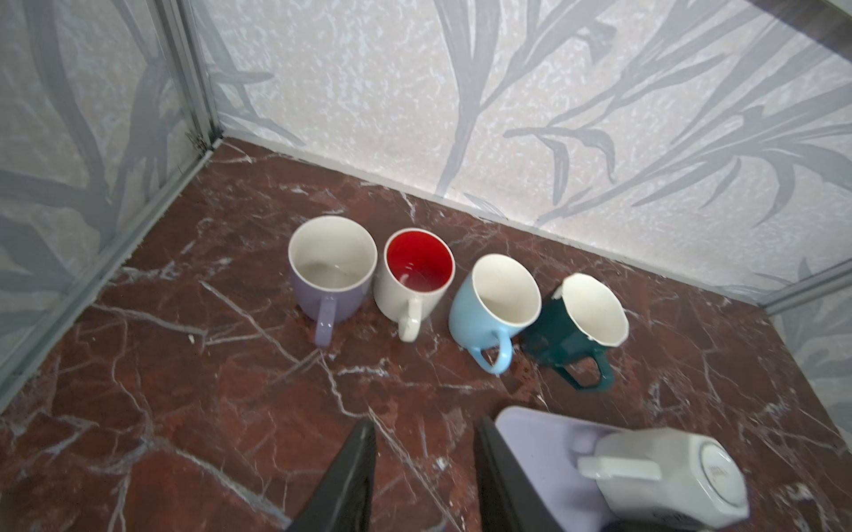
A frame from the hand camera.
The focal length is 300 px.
Would a leftward sideways sweep of the gripper, in the camera's view, be the direction that could clip the dark green mug at (551, 340)? -> No.
Moving a pointer leftward across the image, is the light blue mug at (498, 298) reached after the lavender mug at (333, 253)? -> No.
To narrow the gap between the dark green mug at (551, 340) and the lavender mug at (333, 253) by nudging only the lavender mug at (333, 253), which side of the lavender mug at (333, 253) do you touch, left or right, in the camera's view? -> Left.
